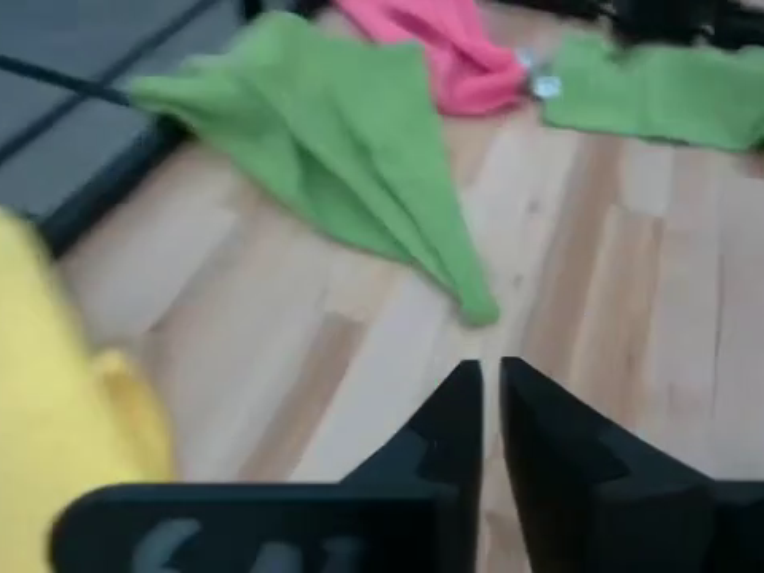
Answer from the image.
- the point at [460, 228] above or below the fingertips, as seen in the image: above
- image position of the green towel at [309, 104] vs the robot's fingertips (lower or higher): higher
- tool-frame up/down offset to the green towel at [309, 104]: up 57 mm
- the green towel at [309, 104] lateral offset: left 127 mm
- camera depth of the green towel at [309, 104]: 458 mm
